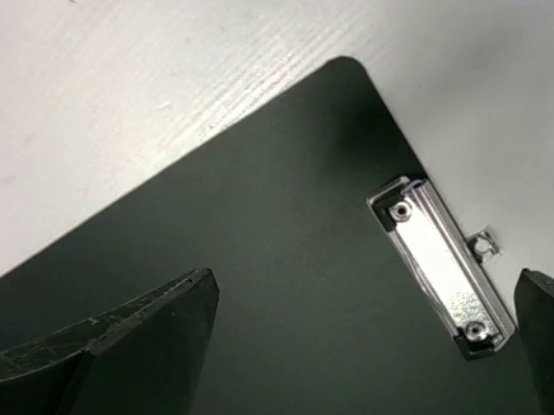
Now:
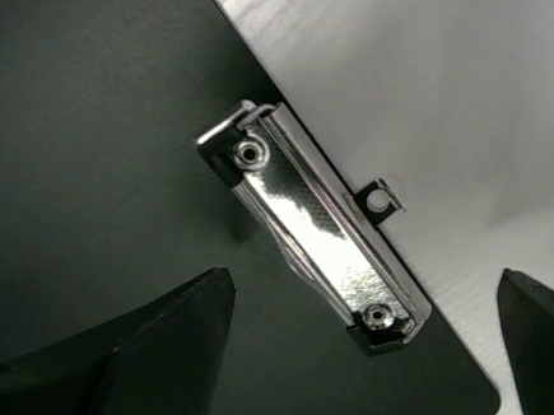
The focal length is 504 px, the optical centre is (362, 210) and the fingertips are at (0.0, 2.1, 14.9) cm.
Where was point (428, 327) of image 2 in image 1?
[512, 341]
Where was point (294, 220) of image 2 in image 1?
[424, 258]
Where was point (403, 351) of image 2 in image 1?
[492, 358]
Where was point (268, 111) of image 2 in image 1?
[418, 184]
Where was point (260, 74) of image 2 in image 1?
[415, 163]
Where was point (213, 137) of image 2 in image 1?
[380, 199]
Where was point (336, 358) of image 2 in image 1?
[444, 363]
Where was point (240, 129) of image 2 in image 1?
[400, 195]
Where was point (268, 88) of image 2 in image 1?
[418, 172]
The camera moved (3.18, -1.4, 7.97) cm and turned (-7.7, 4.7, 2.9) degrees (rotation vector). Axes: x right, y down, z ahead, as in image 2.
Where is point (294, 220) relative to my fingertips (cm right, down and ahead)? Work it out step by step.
Same point in image 1: (424, 258)
Lens distortion: small
With the camera's turn undone = (424, 258) rotated by (7.7, -4.7, -2.9) degrees = (383, 188)
Parallax in x = 383 - 294 = 89 px
Pixels from centre = 383 - 362 = 21 px
Depth = (focal length * move right - pixels from centre * move ahead) / parallax = (504 * 3.18 - 21 * 7.97) / 89 = (1602.72 - 167.37) / 89 = 1435.35 / 89 = 16.1 cm
Right of the camera = (x - centre x) * depth / focal length = (294 - 362) * 16.1 / 504 = -2.2 cm
Down from the camera = (y - centre y) * depth / focal length = (220 - 210) * 16.1 / 504 = 0.3 cm
Offset = (right, down, depth) - fingertips = (-2.2, 0.3, 16.1) - (0.0, 2.1, 14.9) = (-2.2, -1.8, 1.2) cm
Would the fingertips close on that exact spot? no
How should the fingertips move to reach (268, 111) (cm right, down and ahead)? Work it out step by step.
Same point in image 1: (418, 184)
Lens distortion: small
With the camera's turn undone = (418, 184) rotated by (7.7, -4.7, -2.9) degrees = (374, 114)
Parallax in x = 374 - 268 = 106 px
Pixels from centre = 374 - 362 = 12 px
Depth = (focal length * move right - pixels from centre * move ahead) / parallax = (504 * 3.18 - 12 * 7.97) / 106 = (1602.72 - 95.64) / 106 = 1507.08 / 106 = 14.2 cm
Right of the camera = (x - centre x) * depth / focal length = (268 - 362) * 14.2 / 504 = -2.6 cm
Down from the camera = (y - centre y) * depth / focal length = (111 - 210) * 14.2 / 504 = -2.8 cm
Offset = (right, down, depth) - fingertips = (-2.6, -2.8, 14.2) - (0.0, 2.1, 14.9) = (-2.6, -4.9, -0.7) cm
Would the fingertips close on that exact spot? no
